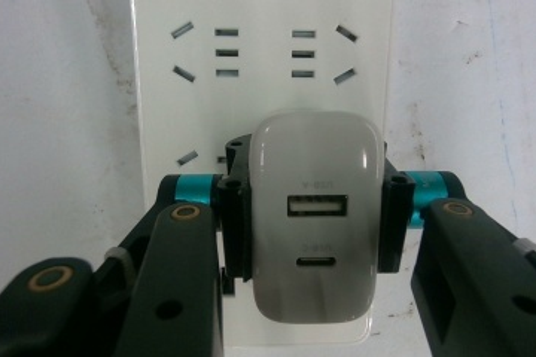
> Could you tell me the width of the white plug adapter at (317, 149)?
25 millimetres
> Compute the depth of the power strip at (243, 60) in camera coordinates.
107 millimetres
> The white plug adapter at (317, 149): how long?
43 millimetres
